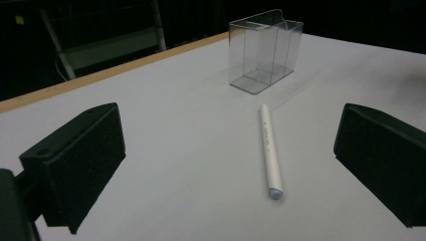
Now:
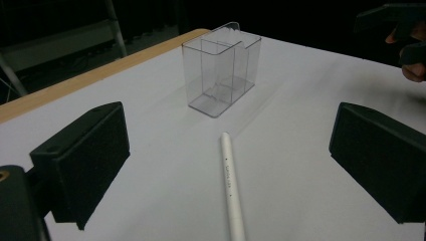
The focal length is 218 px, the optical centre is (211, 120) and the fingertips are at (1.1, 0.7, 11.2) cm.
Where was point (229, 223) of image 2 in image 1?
[267, 172]
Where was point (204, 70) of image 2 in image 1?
[246, 58]
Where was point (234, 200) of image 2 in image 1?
[272, 155]
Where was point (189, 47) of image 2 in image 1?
[235, 26]
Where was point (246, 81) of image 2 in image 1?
[286, 67]
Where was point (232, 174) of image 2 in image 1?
[270, 135]
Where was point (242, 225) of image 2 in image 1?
[279, 176]
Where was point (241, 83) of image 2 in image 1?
[281, 69]
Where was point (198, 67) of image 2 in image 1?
[241, 55]
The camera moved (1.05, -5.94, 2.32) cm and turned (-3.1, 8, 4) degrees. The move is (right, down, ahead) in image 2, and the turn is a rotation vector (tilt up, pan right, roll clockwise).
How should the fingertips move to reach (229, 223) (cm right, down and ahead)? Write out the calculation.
In image 1: (267, 172)
Lens distortion: small
With the camera's turn undone = (267, 172) rotated by (3.1, -8, -4) degrees = (238, 156)
Parallax in y = 156 - 223 = -67 px
Pixels from centre = 156 - 120 = 36 px
Depth = (focal length * move down - pixels from centre * move ahead) / parallax = (218 * (-5.94) - 36 * 2.32) / (-67) = (-1294.92 - 83.52) / (-67) = -1378.44 / (-67) = 20.6 cm
Right of the camera = (x - centre x) * depth / focal length = (229 - 211) * 20.6 / 218 = 1.7 cm
Down from the camera = (y - centre y) * depth / focal length = (223 - 120) * 20.6 / 218 = 9.7 cm
Offset = (right, down, depth) - fingertips = (1.7, 9.7, 20.6) - (1.1, 0.7, 11.2) = (0.6, 9.0, 9.4) cm
Between the fingers? no
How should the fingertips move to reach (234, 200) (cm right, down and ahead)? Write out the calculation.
In image 1: (272, 155)
Lens distortion: small
With the camera's turn undone = (272, 155) rotated by (3.1, -8, -4) degrees = (242, 139)
Parallax in y = 139 - 200 = -61 px
Pixels from centre = 139 - 120 = 19 px
Depth = (focal length * move down - pixels from centre * move ahead) / parallax = (218 * (-5.94) - 19 * 2.32) / (-61) = (-1294.92 - 44.08) / (-61) = -1339 / (-61) = 22.0 cm
Right of the camera = (x - centre x) * depth / focal length = (234 - 211) * 22.0 / 218 = 2.3 cm
Down from the camera = (y - centre y) * depth / focal length = (200 - 120) * 22.0 / 218 = 8.1 cm
Offset = (right, down, depth) - fingertips = (2.3, 8.1, 22.0) - (1.1, 0.7, 11.2) = (1.2, 7.4, 10.8) cm
Between the fingers? no
